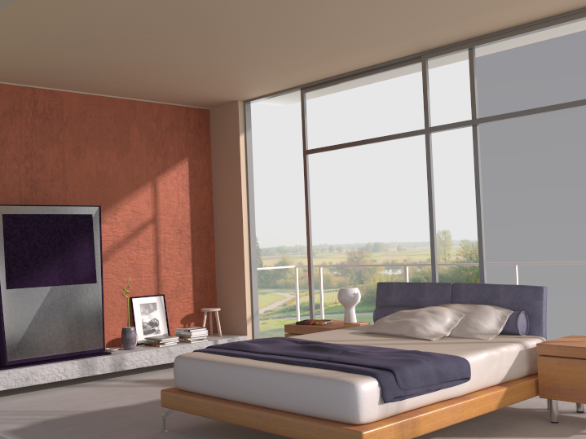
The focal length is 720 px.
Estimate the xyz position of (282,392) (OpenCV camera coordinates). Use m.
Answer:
(-0.07, 1.06, 4.43)

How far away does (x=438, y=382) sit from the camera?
4.47 m

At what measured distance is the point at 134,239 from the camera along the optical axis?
8428 mm

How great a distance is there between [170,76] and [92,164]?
1.43 m

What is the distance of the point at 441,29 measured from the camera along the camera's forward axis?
6308 mm

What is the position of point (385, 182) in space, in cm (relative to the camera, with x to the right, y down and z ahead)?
(332, -132, 2618)

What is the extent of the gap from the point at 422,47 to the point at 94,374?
4.60 m

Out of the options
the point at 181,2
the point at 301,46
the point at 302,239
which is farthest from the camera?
the point at 302,239

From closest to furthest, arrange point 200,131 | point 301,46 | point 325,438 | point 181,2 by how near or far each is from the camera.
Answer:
point 325,438 < point 181,2 < point 301,46 < point 200,131

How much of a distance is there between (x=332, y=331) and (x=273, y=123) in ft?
66.1

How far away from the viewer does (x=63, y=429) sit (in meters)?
5.48

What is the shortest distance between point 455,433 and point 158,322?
14.6 feet

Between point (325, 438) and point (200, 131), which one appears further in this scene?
point (200, 131)

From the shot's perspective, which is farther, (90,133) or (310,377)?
(90,133)

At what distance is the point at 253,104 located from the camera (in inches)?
1022

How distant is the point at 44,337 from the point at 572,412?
4.86 m

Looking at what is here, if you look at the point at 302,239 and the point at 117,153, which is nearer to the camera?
the point at 117,153

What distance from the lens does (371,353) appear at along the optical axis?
189 inches

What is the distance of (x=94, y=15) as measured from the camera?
5517 millimetres

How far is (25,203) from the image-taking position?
7538 millimetres

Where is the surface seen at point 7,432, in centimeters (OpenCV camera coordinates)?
(-217, 162, 544)

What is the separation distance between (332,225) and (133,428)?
816 inches

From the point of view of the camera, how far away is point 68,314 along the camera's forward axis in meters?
7.31
